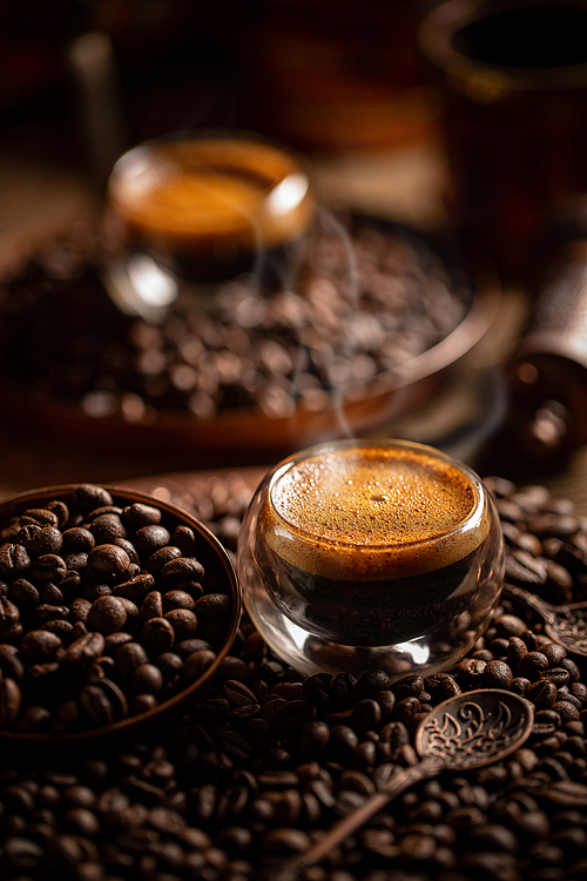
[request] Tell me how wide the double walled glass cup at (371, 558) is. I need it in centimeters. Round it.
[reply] around 6 centimeters
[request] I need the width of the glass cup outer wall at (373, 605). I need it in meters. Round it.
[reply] around 0.06 meters
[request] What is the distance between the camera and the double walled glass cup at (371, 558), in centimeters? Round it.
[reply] around 28 centimeters
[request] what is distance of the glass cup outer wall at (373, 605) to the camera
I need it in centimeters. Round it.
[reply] around 29 centimeters
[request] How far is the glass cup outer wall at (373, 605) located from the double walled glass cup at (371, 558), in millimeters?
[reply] around 13 millimeters
